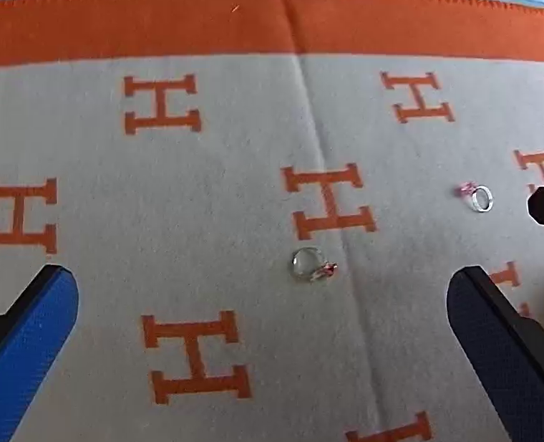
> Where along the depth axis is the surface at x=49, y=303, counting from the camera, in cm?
9.7 cm.
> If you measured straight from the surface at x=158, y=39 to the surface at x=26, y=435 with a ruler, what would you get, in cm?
25.6 cm.
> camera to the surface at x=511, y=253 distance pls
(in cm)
25.3 cm.
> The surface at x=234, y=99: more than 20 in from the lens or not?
Nope.
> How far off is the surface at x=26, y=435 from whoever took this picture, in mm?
175 mm.
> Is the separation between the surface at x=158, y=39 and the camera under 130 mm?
Nope.
